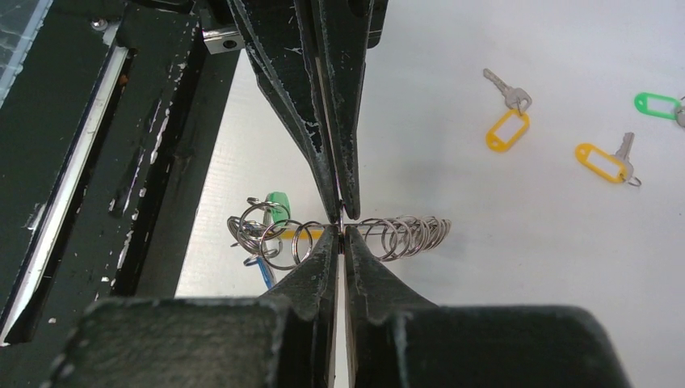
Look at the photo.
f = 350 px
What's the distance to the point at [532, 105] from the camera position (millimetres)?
320 mm.
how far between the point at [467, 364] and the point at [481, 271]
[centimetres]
26.4 cm.
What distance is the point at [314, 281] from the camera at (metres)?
0.087 m.
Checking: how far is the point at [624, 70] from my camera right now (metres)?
0.345 m.
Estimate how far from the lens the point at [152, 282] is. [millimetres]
248 mm.
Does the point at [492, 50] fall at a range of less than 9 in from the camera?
No.
